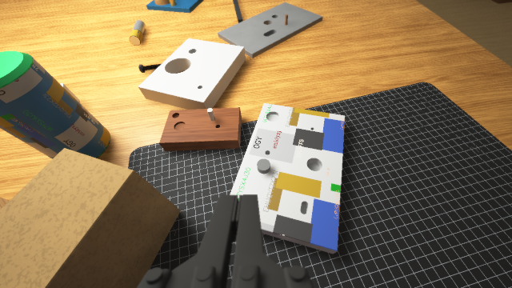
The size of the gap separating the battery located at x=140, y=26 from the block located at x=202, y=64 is 11.7 cm.
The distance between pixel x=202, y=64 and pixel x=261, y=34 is 15.4 cm.
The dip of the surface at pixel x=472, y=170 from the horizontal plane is 0 deg.
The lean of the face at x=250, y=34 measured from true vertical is 90 deg.
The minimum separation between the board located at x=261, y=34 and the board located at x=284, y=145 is 13.7 cm.
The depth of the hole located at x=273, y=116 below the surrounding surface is 0.5 cm.
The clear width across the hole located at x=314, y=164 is 1.7 cm.
